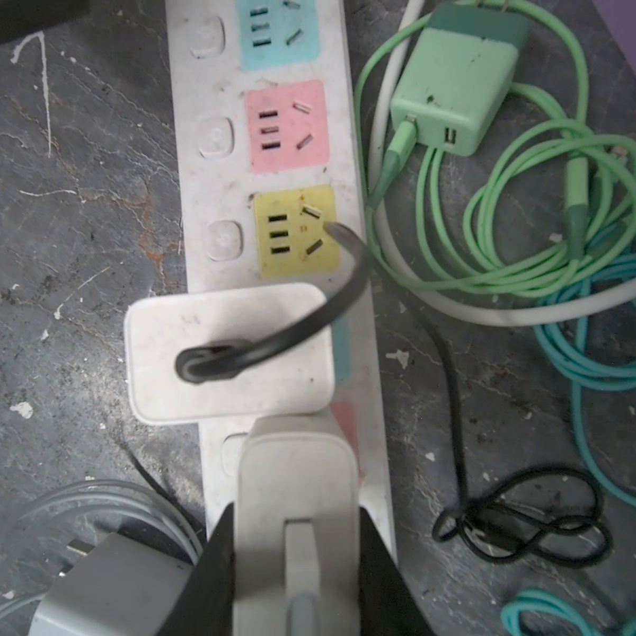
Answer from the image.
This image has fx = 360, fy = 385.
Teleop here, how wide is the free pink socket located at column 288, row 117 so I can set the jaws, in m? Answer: 0.033
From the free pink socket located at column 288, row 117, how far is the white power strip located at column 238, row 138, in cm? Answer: 2.2
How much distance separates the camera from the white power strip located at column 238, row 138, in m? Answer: 0.152
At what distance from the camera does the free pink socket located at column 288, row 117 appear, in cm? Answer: 15.0
